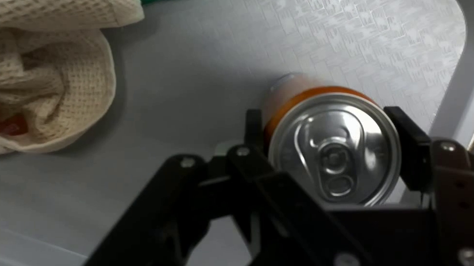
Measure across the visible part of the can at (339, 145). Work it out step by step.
Actual size ≈ 6.0 cm
Endpoints: (265, 122), (400, 165)
Apparent size = √((400 − 265)² + (165 − 122)²) = 142 px
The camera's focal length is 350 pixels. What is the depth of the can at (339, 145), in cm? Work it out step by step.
Depth = focal length × actual size / apparent size = 350 × 6.0 / 142 = 14.8 cm
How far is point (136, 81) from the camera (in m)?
0.242
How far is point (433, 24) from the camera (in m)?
0.237
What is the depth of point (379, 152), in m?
0.149
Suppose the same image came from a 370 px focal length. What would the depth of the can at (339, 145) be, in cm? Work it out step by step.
Depth = focal length × actual size / apparent size = 370 × 6.0 / 142 = 15.6 cm
